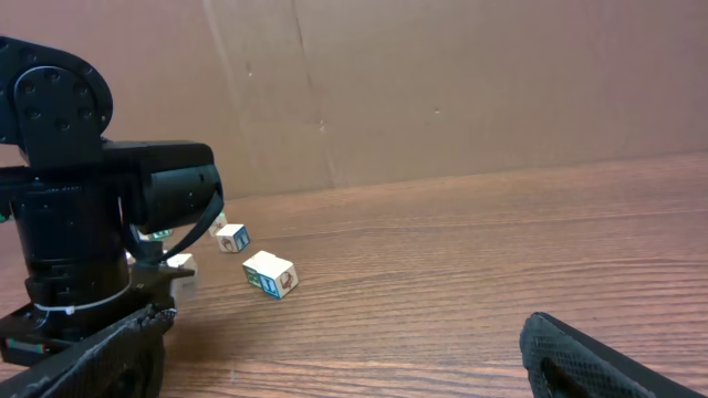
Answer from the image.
If the gripper were to line up with the cube at (232, 236), would it shift left or right?
A: left
B: right
Answer: A
What is the forward (approach-axis) distance from the jaw tips to the cube at (232, 236)?
A: 36.2 centimeters
B: 72.2 centimeters
C: 9.1 centimeters
D: 18.1 centimeters
Answer: A
